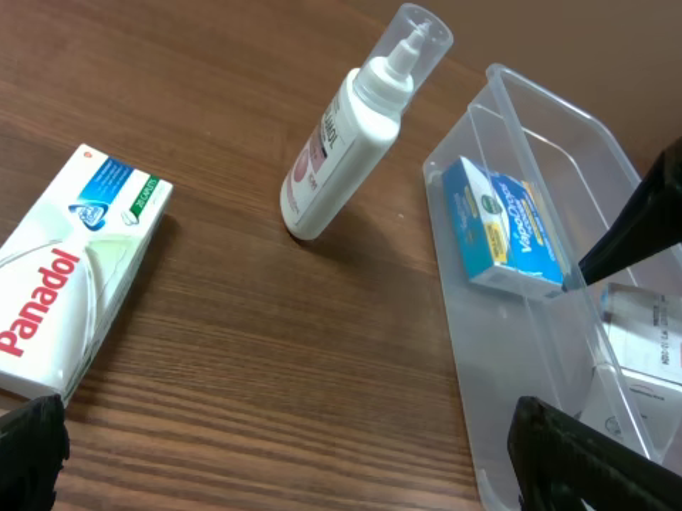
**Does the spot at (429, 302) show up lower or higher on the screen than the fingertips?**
The spot at (429, 302) is higher in the photo.

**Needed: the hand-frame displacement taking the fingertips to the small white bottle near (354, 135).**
The fingertips need to go 1.3 inches right, 1.0 inches up and 6.5 inches forward.

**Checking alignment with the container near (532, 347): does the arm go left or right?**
Right, that's it.

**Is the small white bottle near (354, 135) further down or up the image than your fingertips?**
In the image, the small white bottle near (354, 135) appears further up.

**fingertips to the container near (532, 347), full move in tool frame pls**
In the tool frame, the offset from the fingertips to the container near (532, 347) is 5.1 inches right, 3.2 inches down and 5.2 inches forward.

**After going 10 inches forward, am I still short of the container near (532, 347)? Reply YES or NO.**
NO

